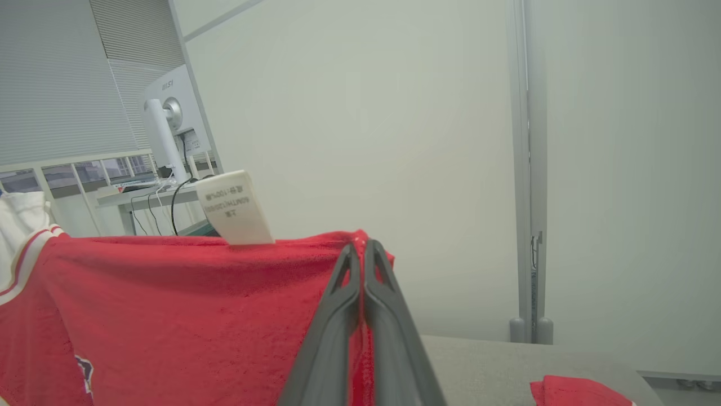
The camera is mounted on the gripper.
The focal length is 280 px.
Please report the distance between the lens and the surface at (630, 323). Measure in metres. 0.65
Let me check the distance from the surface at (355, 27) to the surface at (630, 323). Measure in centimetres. 101
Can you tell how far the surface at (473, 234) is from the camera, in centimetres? 74
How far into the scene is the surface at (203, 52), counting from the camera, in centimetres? 92
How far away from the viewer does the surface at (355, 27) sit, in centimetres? 71
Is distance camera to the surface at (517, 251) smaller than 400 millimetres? nope
